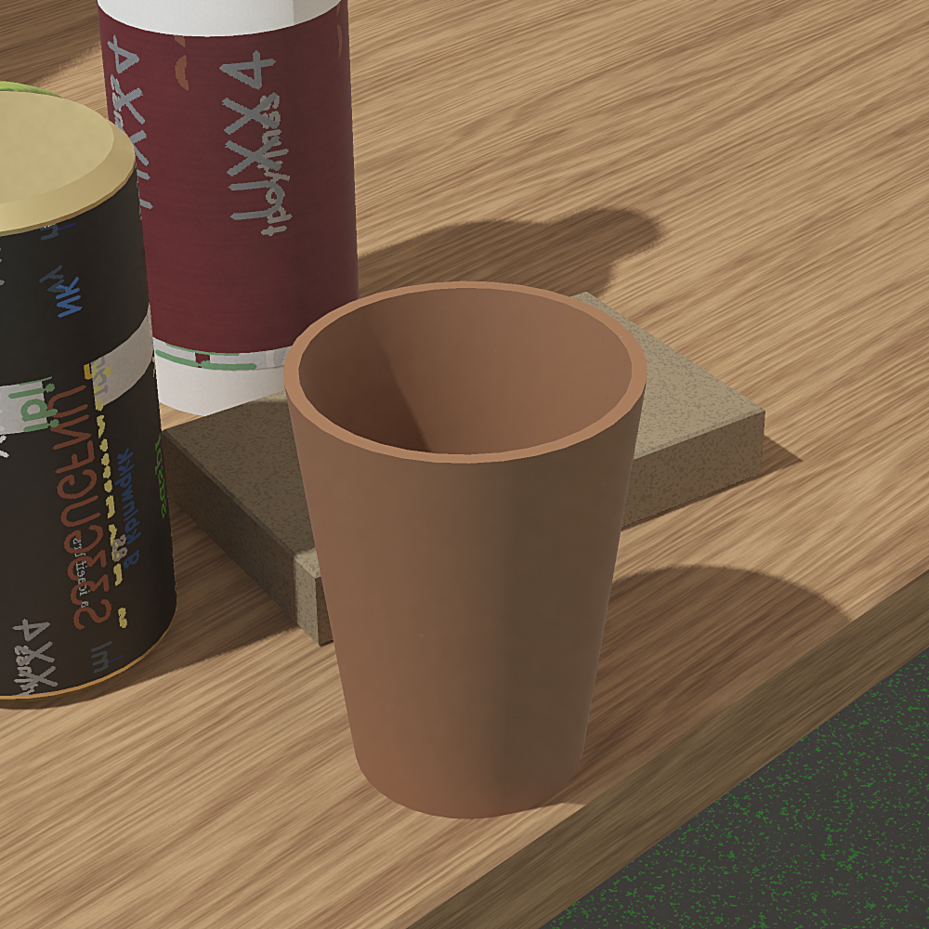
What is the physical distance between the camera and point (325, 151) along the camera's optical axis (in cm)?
58.4

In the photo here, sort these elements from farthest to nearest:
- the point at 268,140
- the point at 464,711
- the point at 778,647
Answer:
1. the point at 268,140
2. the point at 778,647
3. the point at 464,711

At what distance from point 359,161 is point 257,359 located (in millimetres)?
165

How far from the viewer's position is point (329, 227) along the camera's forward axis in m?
0.595

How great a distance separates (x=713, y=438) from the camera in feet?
1.864

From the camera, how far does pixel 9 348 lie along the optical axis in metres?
0.457

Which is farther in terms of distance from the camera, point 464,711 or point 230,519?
point 230,519

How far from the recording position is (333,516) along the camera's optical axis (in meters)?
0.438

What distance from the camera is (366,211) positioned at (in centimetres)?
71.8

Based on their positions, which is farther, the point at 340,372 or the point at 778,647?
the point at 778,647

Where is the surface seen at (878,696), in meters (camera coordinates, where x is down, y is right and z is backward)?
(0.203, 0.362, -1.988)

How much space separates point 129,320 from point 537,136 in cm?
31.5

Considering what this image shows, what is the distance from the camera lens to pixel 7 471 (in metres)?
0.472

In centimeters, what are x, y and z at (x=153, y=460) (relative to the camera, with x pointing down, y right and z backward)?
(-0.1, -6.8, -50.0)

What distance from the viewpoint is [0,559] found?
48.3cm

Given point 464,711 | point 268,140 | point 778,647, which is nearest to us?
point 464,711

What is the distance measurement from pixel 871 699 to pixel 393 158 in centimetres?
132.7

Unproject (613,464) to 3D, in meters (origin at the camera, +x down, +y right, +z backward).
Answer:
(0.000, 0.028, -0.433)

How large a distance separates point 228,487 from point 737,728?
0.134m

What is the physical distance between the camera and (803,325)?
0.652m

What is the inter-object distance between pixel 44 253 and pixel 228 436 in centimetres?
12.3

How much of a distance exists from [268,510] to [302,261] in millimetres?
85

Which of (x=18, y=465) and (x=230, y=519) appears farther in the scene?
(x=230, y=519)
